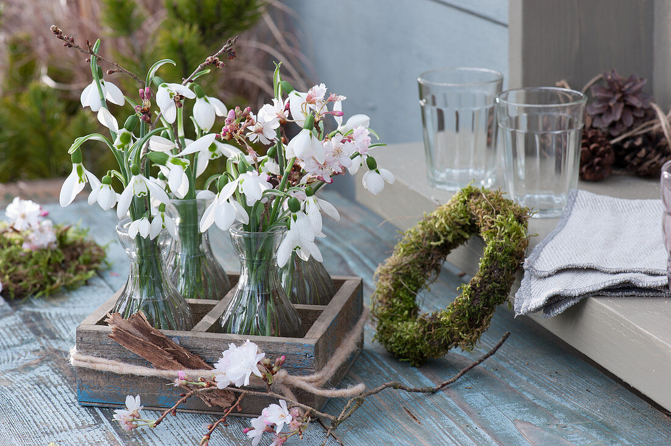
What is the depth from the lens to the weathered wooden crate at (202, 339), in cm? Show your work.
Edge pixels: (71, 361), (363, 341)
Real size across the line of sight ~ 18.5 cm
Size in pixels = sqrt((363 - 71)**2 + (361 - 341)**2) = 293 px
Focal length ~ 1810 px
Distance = focal length * real size / size in pixels = 1810 * 18.5 / 293 = 114.3 cm
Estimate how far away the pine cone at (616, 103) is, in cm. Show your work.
Edge pixels: (586, 112), (654, 112)
Real size across the line of sight ~ 5.2 cm
Size in pixels = 654 - 586 = 68 px
Distance = focal length * real size / size in pixels = 1810 * 5.2 / 68 = 138.4 cm
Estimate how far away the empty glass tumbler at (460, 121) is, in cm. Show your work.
Edge pixels: (456, 67), (456, 190)
Real size across the line of sight ~ 9.1 cm
Size in pixels = 190 - 67 = 123 px
Distance = focal length * real size / size in pixels = 1810 * 9.1 / 123 = 133.9 cm
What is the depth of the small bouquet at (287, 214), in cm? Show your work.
Edge pixels: (357, 114), (221, 333)
Real size across the line of sight ~ 15.9 cm
Size in pixels = sqrt((357 - 221)**2 + (333 - 114)**2) = 258 px
Distance = focal length * real size / size in pixels = 1810 * 15.9 / 258 = 111.5 cm
